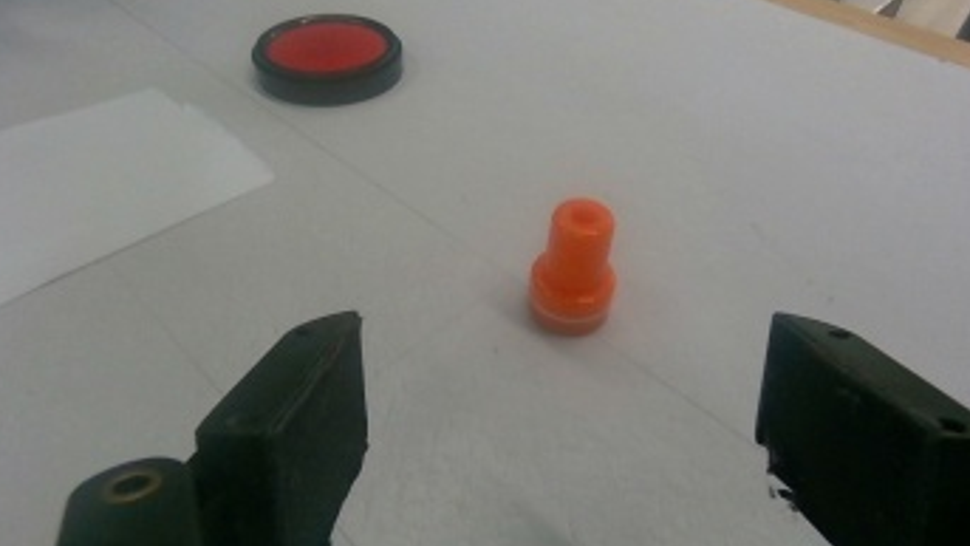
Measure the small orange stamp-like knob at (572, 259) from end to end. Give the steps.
Physical span ~ 4.0 cm
Edge pixels: (572, 199), (572, 335)
Apparent span = 335 - 199 = 136 px
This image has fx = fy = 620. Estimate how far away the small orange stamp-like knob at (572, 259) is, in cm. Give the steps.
Distance from the camera = focal length * physical span / apparent span = 620 * 4.0 / 136 = 18.2 cm
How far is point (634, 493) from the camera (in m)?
0.154
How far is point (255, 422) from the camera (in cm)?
6.8
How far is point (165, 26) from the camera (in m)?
0.323
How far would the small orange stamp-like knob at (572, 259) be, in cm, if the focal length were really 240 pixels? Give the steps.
Distance from the camera = focal length * physical span / apparent span = 240 * 4.0 / 136 = 7.1 cm
